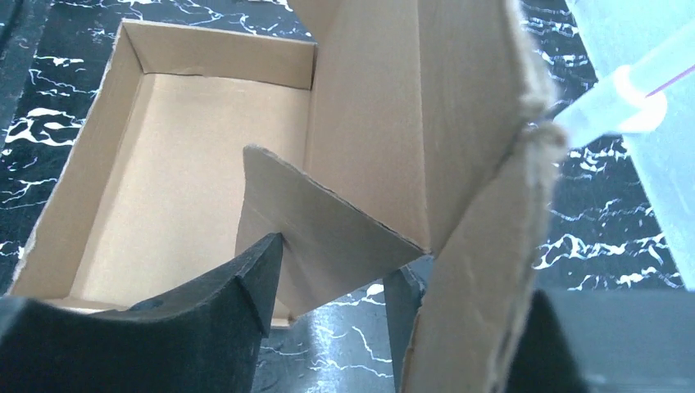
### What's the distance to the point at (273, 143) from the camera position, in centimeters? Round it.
approx. 37 cm

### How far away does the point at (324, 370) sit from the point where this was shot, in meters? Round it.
approx. 0.30 m

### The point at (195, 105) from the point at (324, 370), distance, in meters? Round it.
approx. 0.29 m

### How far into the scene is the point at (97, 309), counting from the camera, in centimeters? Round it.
approx. 27 cm

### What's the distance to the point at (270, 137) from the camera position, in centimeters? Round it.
approx. 37 cm

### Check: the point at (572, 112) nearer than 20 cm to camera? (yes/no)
no

